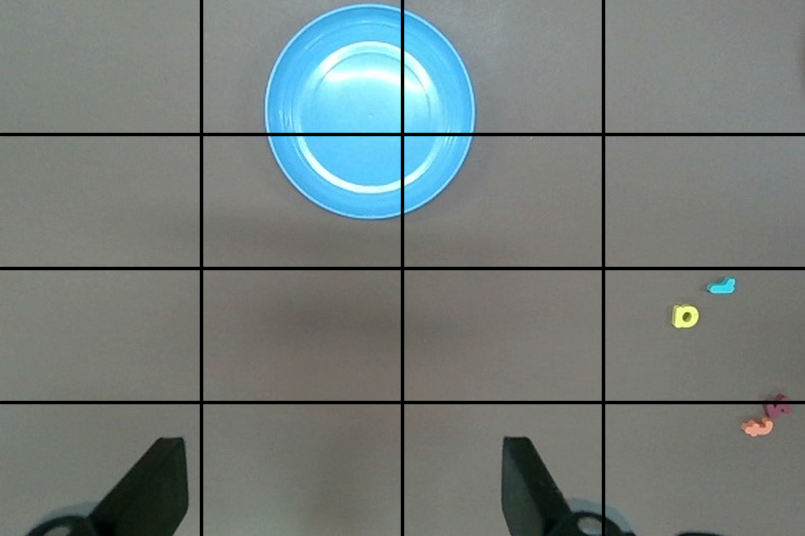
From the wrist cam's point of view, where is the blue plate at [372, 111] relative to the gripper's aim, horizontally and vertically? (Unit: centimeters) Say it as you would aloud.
right zero centimetres, up sixteen centimetres
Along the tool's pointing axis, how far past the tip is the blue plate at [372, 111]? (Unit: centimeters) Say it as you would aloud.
thirty-seven centimetres
